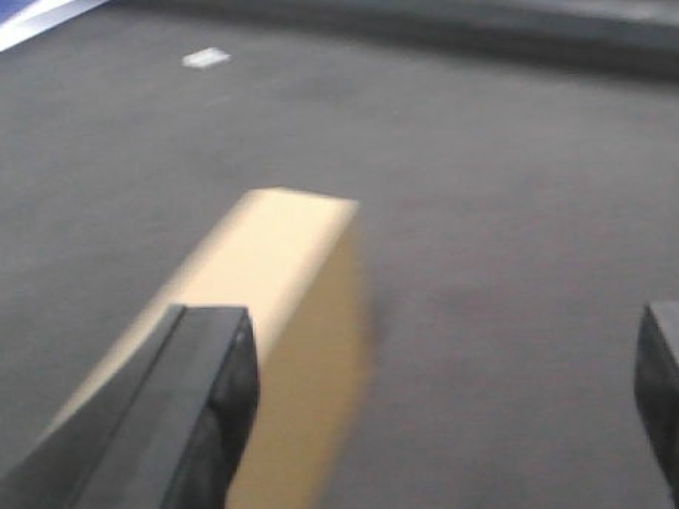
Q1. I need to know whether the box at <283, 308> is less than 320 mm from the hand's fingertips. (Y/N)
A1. Y

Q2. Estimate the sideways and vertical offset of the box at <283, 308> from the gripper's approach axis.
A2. 73 mm to the left; 130 mm down

